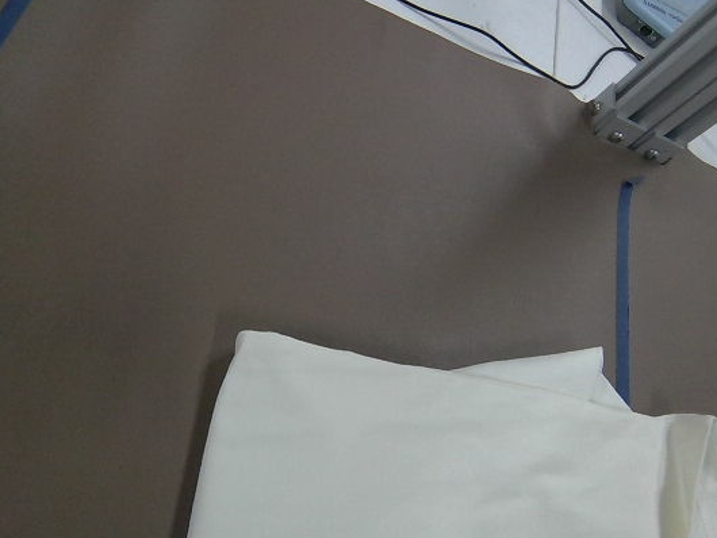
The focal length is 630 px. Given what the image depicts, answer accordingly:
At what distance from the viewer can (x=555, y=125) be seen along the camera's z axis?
0.462 metres

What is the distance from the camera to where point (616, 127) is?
0.462m

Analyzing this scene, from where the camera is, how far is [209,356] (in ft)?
0.978

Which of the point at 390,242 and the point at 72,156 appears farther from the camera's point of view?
the point at 390,242

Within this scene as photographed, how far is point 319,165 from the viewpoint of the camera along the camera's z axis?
36.9 cm

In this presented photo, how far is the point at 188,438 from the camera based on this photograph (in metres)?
0.279

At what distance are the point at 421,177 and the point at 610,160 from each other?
0.538 ft

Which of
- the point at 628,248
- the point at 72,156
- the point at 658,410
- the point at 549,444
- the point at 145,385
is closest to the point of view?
the point at 145,385

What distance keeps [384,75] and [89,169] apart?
0.200 metres

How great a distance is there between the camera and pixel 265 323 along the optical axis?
1.036ft

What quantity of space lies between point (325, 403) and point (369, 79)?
0.712 feet

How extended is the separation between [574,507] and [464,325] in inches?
4.48

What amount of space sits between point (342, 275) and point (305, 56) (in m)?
0.149

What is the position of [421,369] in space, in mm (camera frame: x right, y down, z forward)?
(34, 54, 338)

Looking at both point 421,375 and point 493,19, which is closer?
point 421,375

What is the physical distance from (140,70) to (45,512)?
23.3 cm

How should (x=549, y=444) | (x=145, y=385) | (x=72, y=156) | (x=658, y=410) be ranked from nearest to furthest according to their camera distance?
(x=145, y=385), (x=72, y=156), (x=549, y=444), (x=658, y=410)

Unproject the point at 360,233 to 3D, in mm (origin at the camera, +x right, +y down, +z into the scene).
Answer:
(1, -20, 360)

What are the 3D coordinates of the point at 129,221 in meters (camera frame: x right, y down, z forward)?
(-0.114, -0.024, 0.311)

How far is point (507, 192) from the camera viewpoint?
41.7cm

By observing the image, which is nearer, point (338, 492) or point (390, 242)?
point (338, 492)

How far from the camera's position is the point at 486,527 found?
1.031 ft

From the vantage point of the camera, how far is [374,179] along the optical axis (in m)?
0.380
